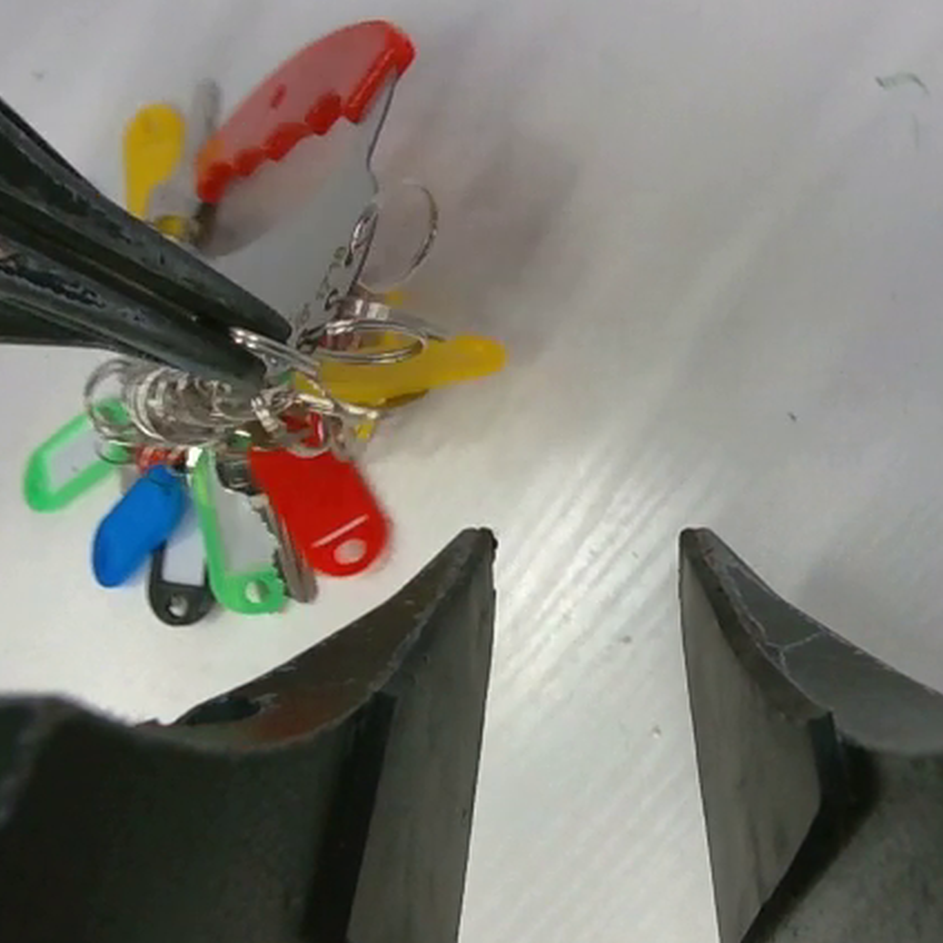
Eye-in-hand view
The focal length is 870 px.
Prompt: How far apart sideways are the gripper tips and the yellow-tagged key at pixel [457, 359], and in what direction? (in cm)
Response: 3.2 left

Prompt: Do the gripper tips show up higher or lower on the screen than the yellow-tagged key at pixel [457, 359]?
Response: Lower

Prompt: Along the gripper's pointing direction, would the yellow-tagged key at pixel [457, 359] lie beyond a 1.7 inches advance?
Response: Yes

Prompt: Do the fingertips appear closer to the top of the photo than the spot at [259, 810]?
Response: Yes

